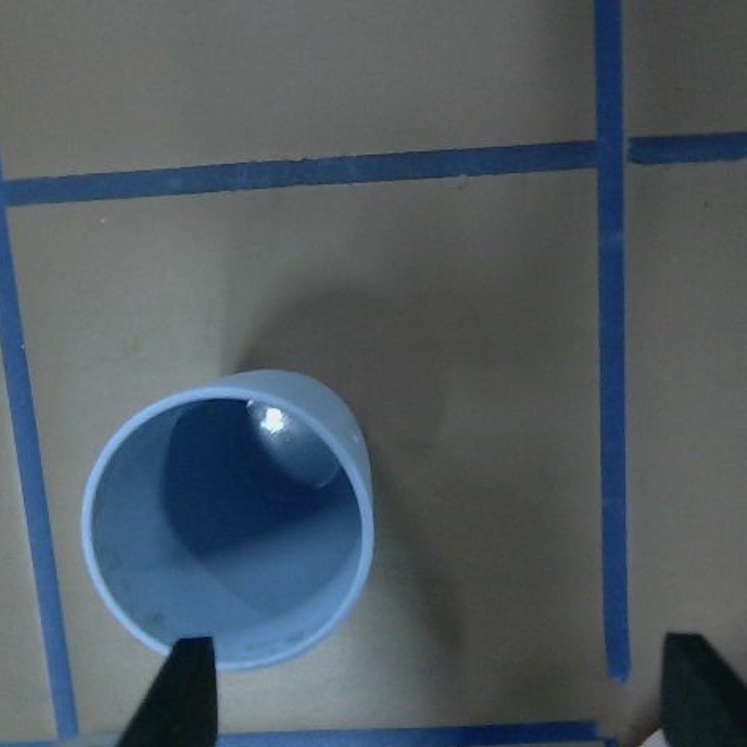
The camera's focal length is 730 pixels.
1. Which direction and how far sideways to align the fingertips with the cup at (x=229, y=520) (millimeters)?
left: 70 millimeters
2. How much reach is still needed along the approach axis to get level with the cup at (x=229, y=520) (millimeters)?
107 millimeters
